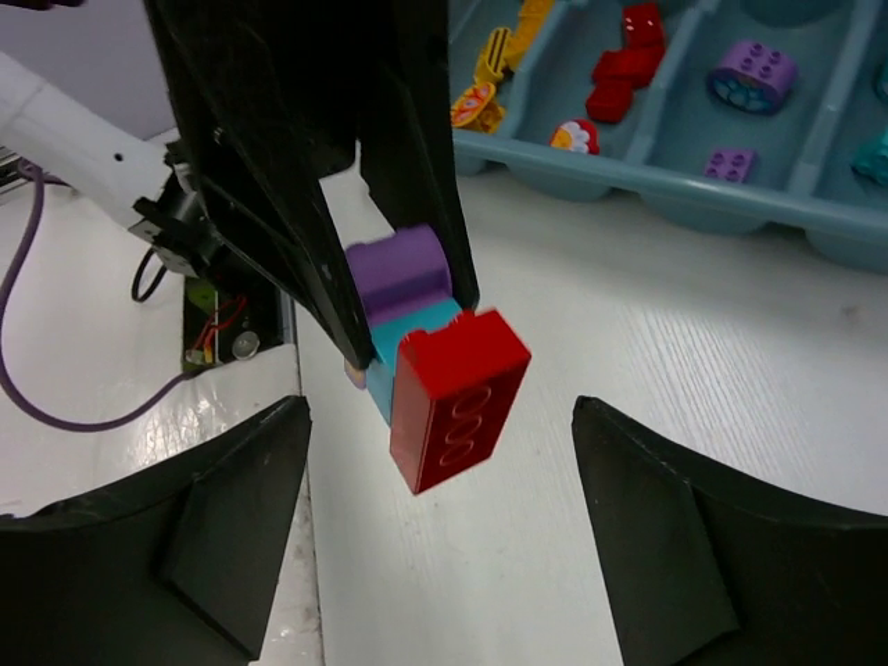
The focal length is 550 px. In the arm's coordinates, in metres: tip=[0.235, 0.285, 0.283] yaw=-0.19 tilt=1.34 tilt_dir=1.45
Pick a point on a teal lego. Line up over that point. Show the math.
Teal lego: at (383, 332)
Spot straight below the gripper: (439, 407)
Offset right in the image: about -0.018 m
Offset up in the image: about 0.026 m
Image right, in the arm's axes = (cos(yaw), sin(yaw)) = (cos(-0.19), sin(-0.19)) = (0.982, -0.189)
Image up, in the arm's axes = (-sin(yaw), cos(yaw)) = (0.189, 0.982)
Move = offset right * image right + offset up * image up = -0.018 * (0.982, -0.189) + 0.026 * (0.189, 0.982) = (-0.013, 0.029) m
New position = tip + move = (0.235, 0.285) + (-0.013, 0.029) = (0.222, 0.314) m
Length of the move = sqrt((-0.013)^2 + 0.029^2) = 0.032 m
Lined up already (within 0.02 m)? 0.032 >= 0.02, so no
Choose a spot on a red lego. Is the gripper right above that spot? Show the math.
Red lego: at (461, 373)
Spot straight below the gripper: (439, 407)
Offset right in the image: about 0.009 m
Offset up in the image: about 0.005 m
Image right, in the arm's axes = (cos(yaw), sin(yaw)) = (cos(-0.19), sin(-0.19)) = (0.982, -0.189)
Image up, in the arm's axes = (-sin(yaw), cos(yaw)) = (0.189, 0.982)
Move = offset right * image right + offset up * image up = 0.009 * (0.982, -0.189) + 0.005 * (0.189, 0.982) = (0.010, 0.003) m
New position = tip + move = (0.235, 0.285) + (0.010, 0.003) = (0.245, 0.288) m
Length of the move = sqrt(0.010^2 + 0.003^2) = 0.010 m
Lined up (within 0.02 m)? 0.010 < 0.02, so yes
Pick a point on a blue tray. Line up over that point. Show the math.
Blue tray: at (794, 153)
Spot straight below the gripper: (439, 407)
Offset right in the image: about 0.218 m
Offset up in the image: about 0.269 m
Image right, in the arm's axes = (cos(yaw), sin(yaw)) = (cos(-0.19), sin(-0.19)) = (0.982, -0.189)
Image up, in the arm's axes = (-sin(yaw), cos(yaw)) = (0.189, 0.982)
Move = offset right * image right + offset up * image up = 0.218 * (0.982, -0.189) + 0.269 * (0.189, 0.982) = (0.265, 0.223) m
New position = tip + move = (0.235, 0.285) + (0.265, 0.223) = (0.500, 0.508) m
Length of the move = sqrt(0.265^2 + 0.223^2) = 0.346 m
Lined up already (within 0.02 m)? 0.346 >= 0.02, so no
